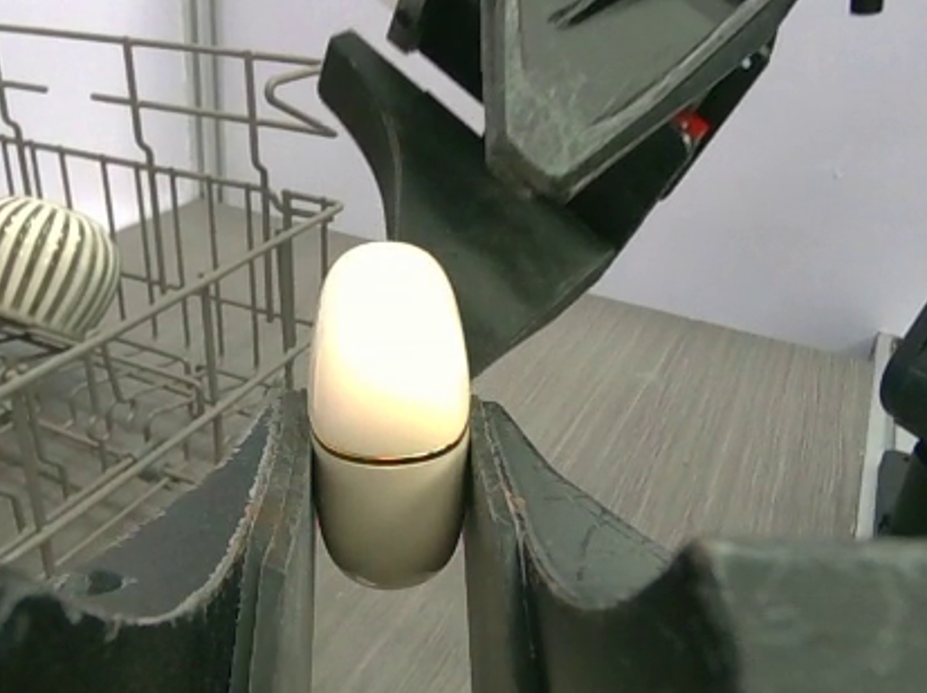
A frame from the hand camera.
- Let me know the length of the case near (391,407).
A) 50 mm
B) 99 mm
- A)
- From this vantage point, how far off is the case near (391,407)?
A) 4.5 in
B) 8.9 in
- A)
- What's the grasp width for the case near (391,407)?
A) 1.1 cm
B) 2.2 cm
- B)
